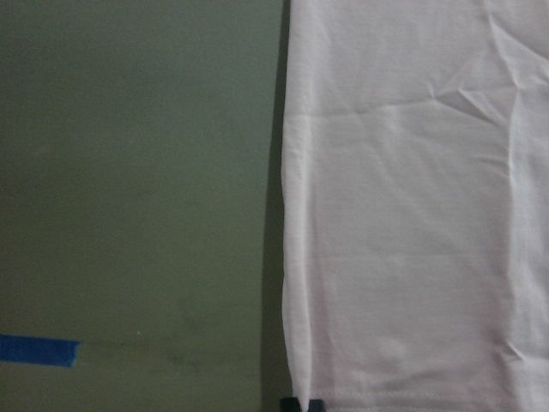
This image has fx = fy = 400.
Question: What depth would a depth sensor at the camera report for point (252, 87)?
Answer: 6.7 inches

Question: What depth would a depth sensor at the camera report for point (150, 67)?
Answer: 6.6 inches

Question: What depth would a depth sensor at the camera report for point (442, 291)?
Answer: 6.7 inches

